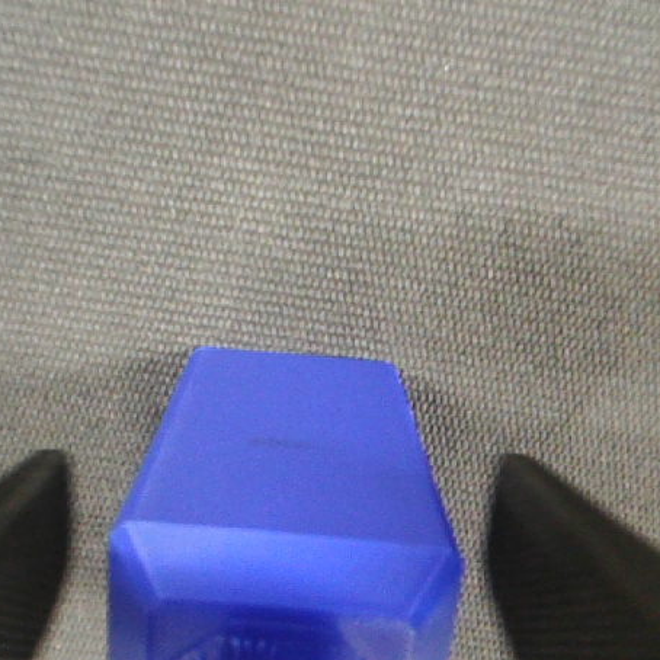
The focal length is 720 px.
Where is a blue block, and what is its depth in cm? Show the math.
Pixel: (285, 563)
Edges: (117, 522), (448, 522)
Apparent span = 448 - 117 = 331 px
Real span: about 4.2 cm
Distance = focal length * real span / apparent span = 720 * 4.2 / 331 = 9.1 cm
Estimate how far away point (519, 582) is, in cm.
10.8
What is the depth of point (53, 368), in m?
0.163
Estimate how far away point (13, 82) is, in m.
0.146
